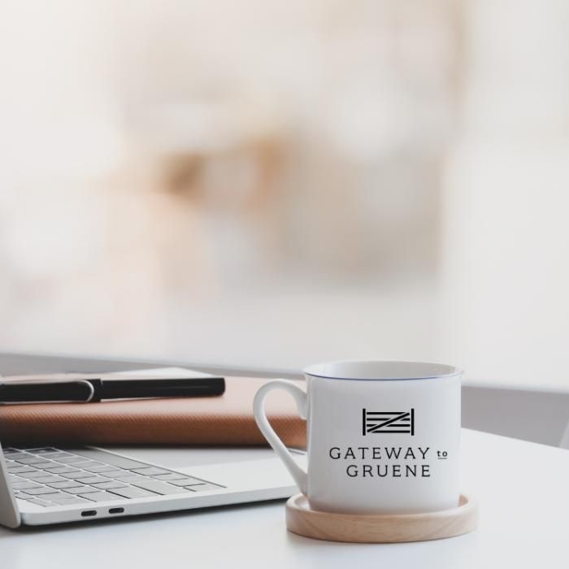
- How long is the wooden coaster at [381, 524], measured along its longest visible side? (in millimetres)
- ~89 millimetres.
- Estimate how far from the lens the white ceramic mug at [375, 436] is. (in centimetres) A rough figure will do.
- ~98 centimetres.
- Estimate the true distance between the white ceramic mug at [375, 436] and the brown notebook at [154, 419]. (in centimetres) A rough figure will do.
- ~26 centimetres.
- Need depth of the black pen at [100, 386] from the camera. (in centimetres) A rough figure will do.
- ~125 centimetres.
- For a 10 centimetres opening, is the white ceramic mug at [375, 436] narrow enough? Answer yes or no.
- Yes.
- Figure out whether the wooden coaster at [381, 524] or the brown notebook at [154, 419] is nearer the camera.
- The wooden coaster.
